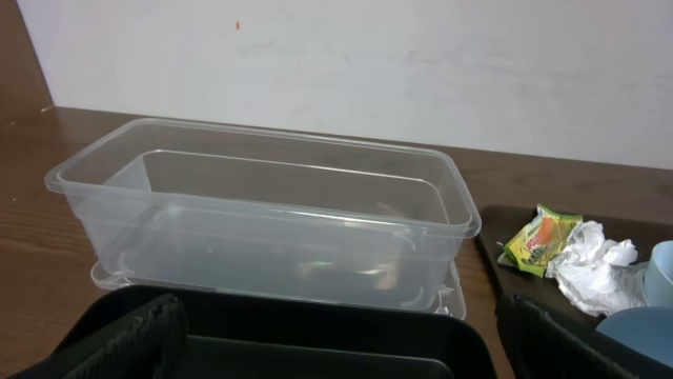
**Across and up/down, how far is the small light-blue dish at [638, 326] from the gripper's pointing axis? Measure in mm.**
Go 224 millimetres to the right and 130 millimetres down.

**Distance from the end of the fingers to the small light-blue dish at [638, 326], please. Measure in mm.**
roughly 282 millimetres

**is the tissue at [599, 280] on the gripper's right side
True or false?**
true

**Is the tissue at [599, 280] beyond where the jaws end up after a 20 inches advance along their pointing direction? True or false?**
false

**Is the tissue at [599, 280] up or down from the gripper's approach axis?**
In the tool frame, the vertical direction toward the tissue at [599, 280] is down.

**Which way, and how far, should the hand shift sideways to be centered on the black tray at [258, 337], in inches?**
Close to 2.4 inches to the left.

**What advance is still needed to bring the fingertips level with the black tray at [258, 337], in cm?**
11.0 centimetres.

